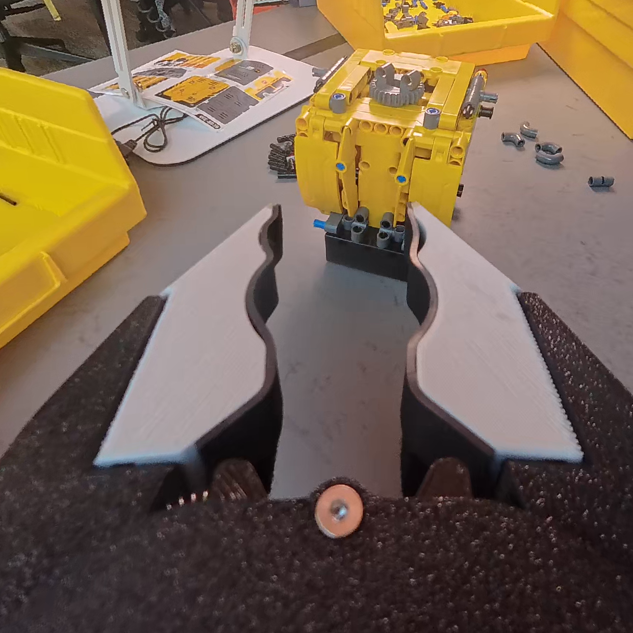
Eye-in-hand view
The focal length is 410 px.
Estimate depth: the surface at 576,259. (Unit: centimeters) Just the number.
25.3

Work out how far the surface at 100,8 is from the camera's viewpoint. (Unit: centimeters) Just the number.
155.2

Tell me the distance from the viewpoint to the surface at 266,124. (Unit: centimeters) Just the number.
37.3

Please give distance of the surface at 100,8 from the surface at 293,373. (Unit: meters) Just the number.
2.031

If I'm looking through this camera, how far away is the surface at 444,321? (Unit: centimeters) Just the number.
8.6

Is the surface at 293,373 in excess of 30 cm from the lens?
no

